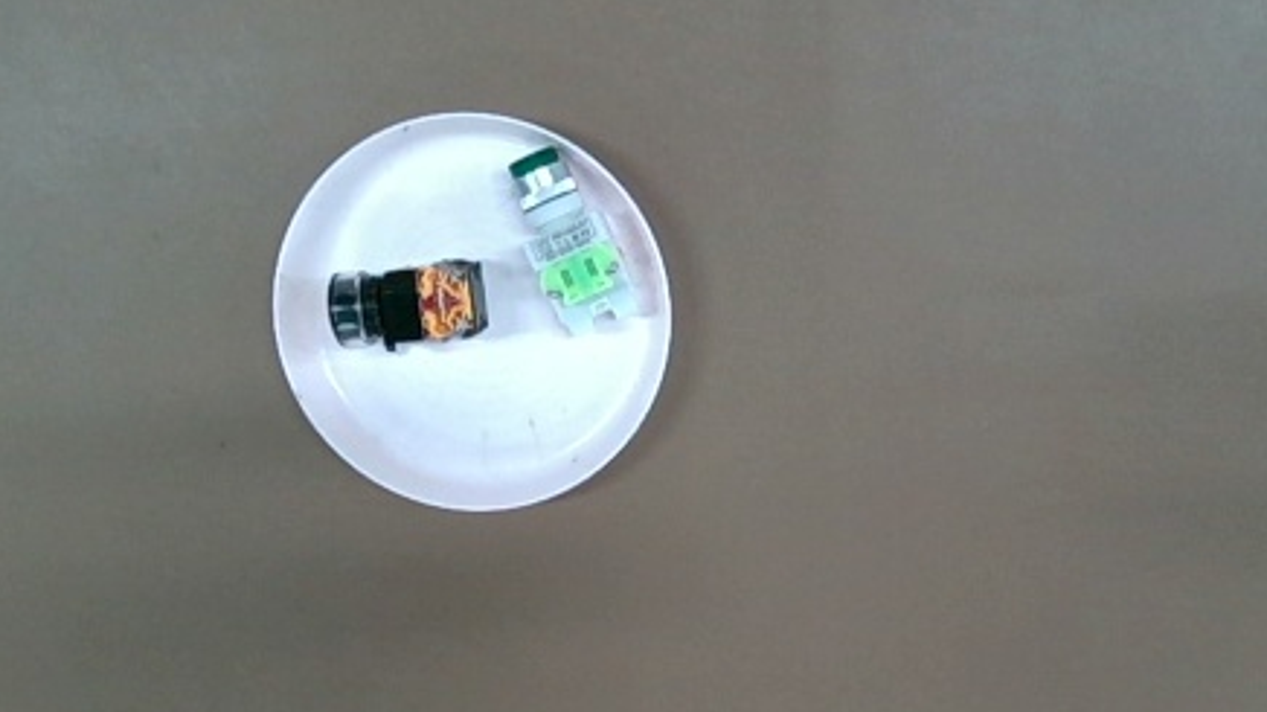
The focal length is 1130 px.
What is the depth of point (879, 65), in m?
0.511
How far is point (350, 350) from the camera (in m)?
0.540
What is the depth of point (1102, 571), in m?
0.549
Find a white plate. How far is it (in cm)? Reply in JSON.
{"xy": [489, 422], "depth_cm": 54.5}
